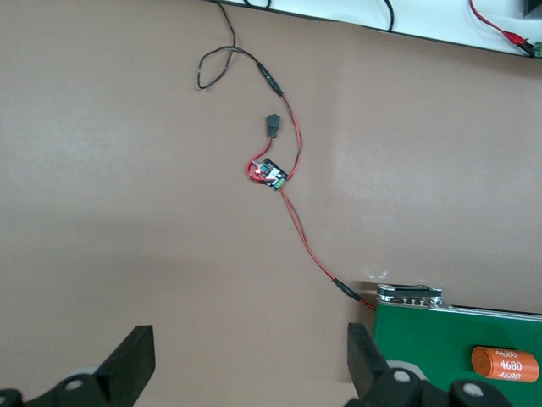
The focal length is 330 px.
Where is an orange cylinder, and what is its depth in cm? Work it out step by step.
Location: (492, 362)
Endpoints: (503, 379), (506, 349)
Size in pixels = √((506 - 503)² + (379 - 349)²) = 30 px
Actual size ≈ 4.5 cm
Distance = focal length × actual size / size in pixels = 330 × 4.5 / 30 = 49.5 cm
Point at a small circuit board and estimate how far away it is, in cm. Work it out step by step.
Location: (269, 171)
Endpoints: (259, 164), (282, 183)
Size in pixels = √((282 - 259)² + (183 - 164)²) = 30 px
Actual size ≈ 5.1 cm
Distance = focal length × actual size / size in pixels = 330 × 5.1 / 30 = 56.1 cm
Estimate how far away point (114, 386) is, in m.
0.11
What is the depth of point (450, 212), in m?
0.59
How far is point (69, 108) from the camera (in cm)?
54.9
